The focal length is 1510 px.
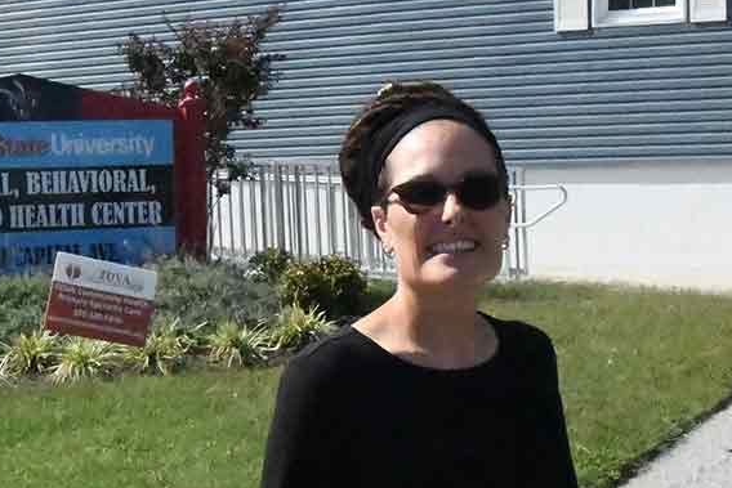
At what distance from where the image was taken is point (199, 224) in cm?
1202

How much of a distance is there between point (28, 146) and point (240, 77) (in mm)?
3223

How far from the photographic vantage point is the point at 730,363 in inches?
373

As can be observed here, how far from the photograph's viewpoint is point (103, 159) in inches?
458

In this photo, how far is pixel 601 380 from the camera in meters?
8.67

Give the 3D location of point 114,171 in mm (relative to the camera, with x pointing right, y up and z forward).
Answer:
(-1950, 559, 11669)

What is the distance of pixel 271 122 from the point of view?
1952 centimetres

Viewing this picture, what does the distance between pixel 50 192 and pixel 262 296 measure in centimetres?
189

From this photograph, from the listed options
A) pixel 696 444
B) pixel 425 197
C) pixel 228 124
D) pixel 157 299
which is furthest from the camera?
pixel 228 124

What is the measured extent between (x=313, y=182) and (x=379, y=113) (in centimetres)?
1296

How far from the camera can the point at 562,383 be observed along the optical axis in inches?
335

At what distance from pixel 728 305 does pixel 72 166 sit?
5295mm

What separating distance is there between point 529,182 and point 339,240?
131 inches

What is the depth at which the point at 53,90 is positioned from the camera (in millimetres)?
11461

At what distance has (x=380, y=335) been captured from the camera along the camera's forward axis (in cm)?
242

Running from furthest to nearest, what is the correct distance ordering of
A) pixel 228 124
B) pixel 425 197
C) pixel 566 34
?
pixel 566 34 > pixel 228 124 > pixel 425 197

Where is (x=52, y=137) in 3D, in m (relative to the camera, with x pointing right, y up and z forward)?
(-2.38, 0.81, 11.44)

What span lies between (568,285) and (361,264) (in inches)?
80.2

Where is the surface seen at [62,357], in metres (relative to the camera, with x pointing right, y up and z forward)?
(-1.88, -0.70, 9.32)

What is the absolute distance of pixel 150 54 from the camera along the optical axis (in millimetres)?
14468

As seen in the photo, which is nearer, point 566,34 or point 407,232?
point 407,232

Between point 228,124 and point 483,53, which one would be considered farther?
point 483,53

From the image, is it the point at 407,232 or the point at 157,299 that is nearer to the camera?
the point at 407,232
